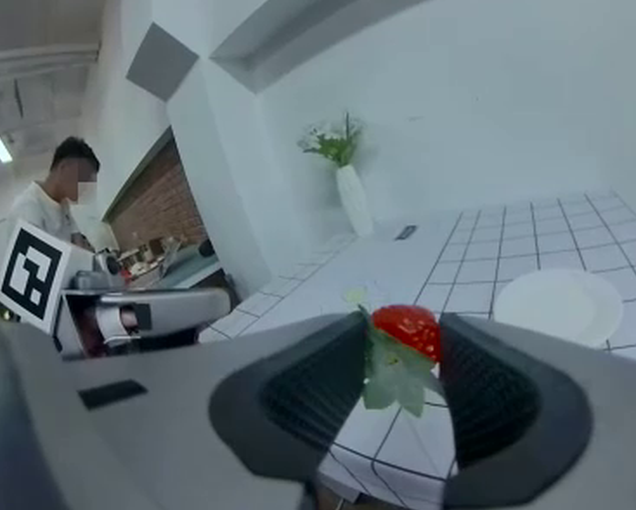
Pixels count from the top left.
measured distance the plate at pixel (555,306) to the spot at pixel (338,342) (inches)	11.8
camera range to the spot at pixel (338,342) (inches)	3.9
the plate at pixel (555,306) camera range (inches)	9.3
the spot at pixel (276,307) distance to camera (inches)	21.9
range the spot at pixel (482,101) to the spot at pixel (194,165) (inches)	39.2
camera range to the spot at pixel (629,158) (inches)	10.8
distance camera to the spot at pixel (194,165) (inches)	38.4
